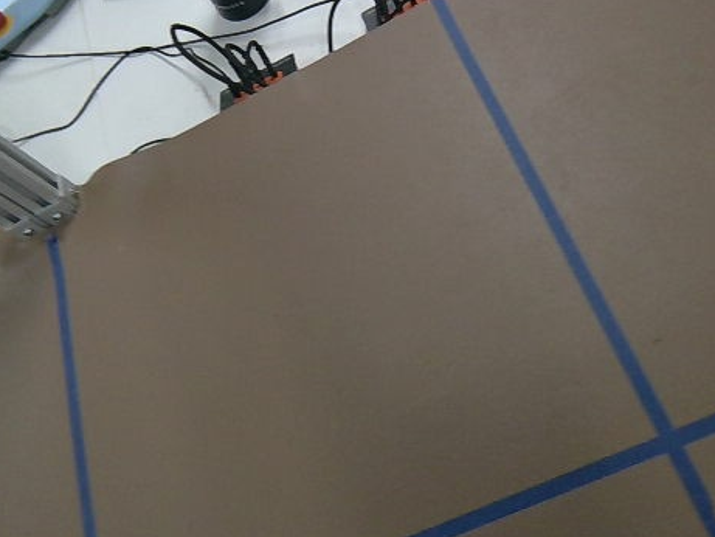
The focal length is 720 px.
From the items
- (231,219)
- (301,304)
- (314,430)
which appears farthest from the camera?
(231,219)

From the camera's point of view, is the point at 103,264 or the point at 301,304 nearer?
the point at 301,304

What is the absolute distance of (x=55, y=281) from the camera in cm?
63.0

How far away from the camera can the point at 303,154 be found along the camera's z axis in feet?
1.946

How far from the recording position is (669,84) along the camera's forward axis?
0.512 meters

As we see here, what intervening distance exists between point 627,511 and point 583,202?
7.90 inches

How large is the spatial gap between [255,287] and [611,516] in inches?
11.59

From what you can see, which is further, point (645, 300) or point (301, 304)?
point (301, 304)

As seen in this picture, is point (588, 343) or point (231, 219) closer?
point (588, 343)

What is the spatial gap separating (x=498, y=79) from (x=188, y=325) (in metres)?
0.312

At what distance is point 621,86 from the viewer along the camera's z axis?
1.716 ft

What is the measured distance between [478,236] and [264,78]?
1.082 ft

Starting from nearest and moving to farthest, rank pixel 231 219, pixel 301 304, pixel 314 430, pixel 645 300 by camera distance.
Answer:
pixel 645 300 → pixel 314 430 → pixel 301 304 → pixel 231 219

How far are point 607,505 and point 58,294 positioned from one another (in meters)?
0.469

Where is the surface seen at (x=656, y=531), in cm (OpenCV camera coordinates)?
(17.0, 14.9, 41.8)

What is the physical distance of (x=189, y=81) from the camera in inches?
32.08

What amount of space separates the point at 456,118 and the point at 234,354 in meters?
0.251

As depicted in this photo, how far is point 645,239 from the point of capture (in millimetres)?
478

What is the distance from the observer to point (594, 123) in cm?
51.9

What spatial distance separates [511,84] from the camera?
0.553 m

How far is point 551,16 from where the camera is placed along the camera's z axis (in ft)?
1.847

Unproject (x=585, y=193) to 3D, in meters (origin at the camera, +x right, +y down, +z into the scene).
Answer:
(0.159, -0.053, 0.503)

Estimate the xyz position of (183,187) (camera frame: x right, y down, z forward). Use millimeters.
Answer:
(-153, -72, 622)
